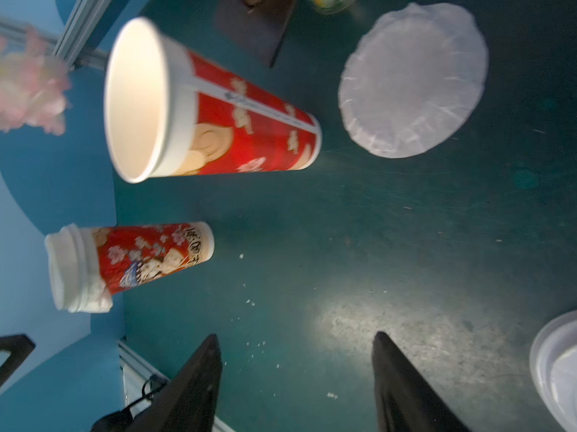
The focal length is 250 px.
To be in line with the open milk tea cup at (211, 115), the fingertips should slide 4.7 centimetres to the left.
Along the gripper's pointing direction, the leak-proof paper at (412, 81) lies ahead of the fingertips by 17.0 centimetres.
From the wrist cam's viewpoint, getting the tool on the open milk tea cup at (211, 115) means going up.
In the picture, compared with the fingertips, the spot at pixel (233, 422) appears lower.
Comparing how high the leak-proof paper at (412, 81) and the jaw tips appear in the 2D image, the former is higher.
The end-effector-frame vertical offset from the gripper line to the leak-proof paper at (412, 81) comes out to 8.8 centimetres up.
